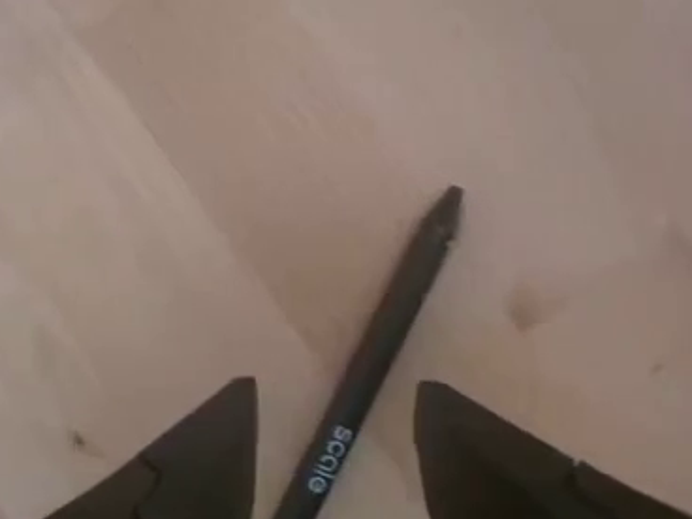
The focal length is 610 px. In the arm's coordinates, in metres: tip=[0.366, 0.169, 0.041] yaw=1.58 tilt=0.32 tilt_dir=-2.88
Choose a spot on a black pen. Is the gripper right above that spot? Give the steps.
Black pen: at (363, 380)
Where the gripper would land: (341, 361)
Gap right in the image ≈ 0.006 m
Gap up in the image ≈ -0.004 m
Image right, in the arm's axes = (cos(yaw), sin(yaw)) = (cos(1.58), sin(1.58)) = (-0.009, 1.000)
Image up, in the arm's axes = (-sin(yaw), cos(yaw)) = (-1.000, -0.009)
Move = gap right × image right + gap up × image up = 0.006 × (-0.009, 1.000) + (-0.004) × (-1.000, -0.009) = (0.004, 0.006) m
Target = tip + move = (0.366, 0.169) + (0.004, 0.006) = (0.370, 0.175) m
Length of the move = √(0.004² + 0.006²) = 0.007 m
Lined up (within 0.02 m)? 0.007 < 0.02, so yes
